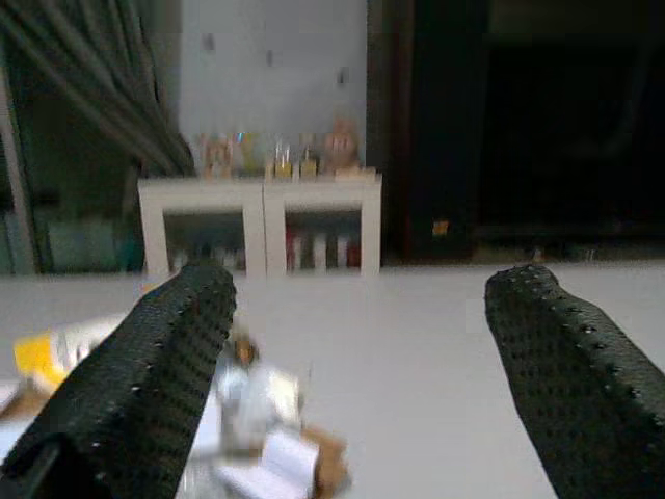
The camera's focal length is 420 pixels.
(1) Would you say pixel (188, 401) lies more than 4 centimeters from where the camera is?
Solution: Yes.
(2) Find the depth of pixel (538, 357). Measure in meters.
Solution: I'd estimate 0.081 meters.
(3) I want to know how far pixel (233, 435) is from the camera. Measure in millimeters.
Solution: About 391 millimeters from the camera.
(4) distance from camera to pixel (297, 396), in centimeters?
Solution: Pixel (297, 396) sits about 41.2 centimeters away.
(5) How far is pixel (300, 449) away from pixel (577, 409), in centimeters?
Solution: Looks like 28.0 centimeters.
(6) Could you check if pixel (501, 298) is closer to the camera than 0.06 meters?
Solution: No.
